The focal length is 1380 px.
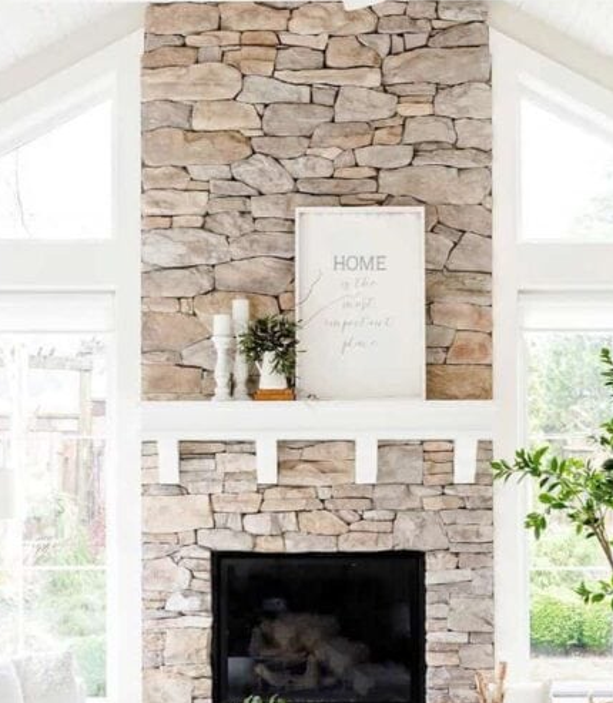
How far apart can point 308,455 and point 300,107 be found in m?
1.56

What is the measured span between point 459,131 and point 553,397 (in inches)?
50.5

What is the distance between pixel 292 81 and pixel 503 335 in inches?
58.6

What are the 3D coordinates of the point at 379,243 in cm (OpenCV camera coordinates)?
(33, -48, 610)

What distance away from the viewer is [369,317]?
607 cm

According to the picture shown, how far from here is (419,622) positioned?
613 centimetres

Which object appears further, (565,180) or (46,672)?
(565,180)

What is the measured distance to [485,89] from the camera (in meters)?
6.20

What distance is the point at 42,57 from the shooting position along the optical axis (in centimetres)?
626

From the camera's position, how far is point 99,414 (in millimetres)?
6337

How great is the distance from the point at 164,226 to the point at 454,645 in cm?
226

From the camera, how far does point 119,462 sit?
620 centimetres

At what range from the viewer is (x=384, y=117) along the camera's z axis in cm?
620

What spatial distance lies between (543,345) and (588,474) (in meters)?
1.02

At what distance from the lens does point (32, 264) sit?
20.4 feet

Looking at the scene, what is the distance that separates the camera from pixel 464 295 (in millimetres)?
6140

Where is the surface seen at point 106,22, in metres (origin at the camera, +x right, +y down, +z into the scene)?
(-0.91, -1.50, 6.27)

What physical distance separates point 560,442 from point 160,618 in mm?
1976

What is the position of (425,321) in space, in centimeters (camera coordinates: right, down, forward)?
(53, -13, 612)
